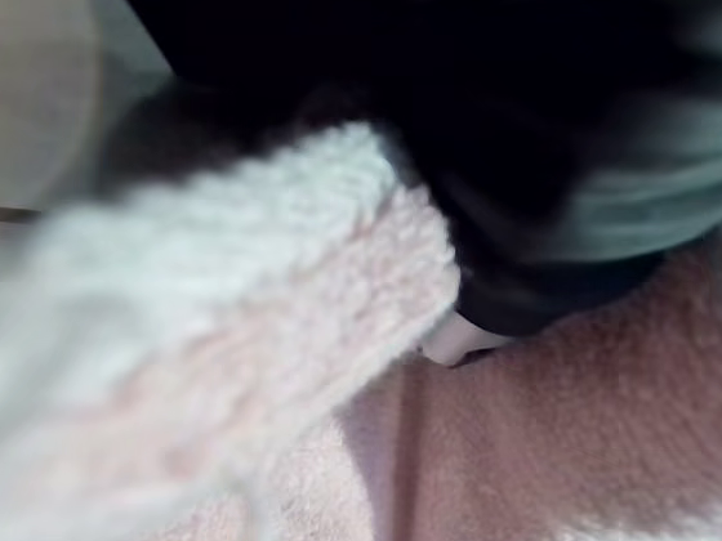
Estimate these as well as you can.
- How far is the cloth located at column 218, row 338 from where the picture was taken?
- approximately 8.4 cm
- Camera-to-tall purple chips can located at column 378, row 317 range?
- not visible
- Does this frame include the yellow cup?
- nope
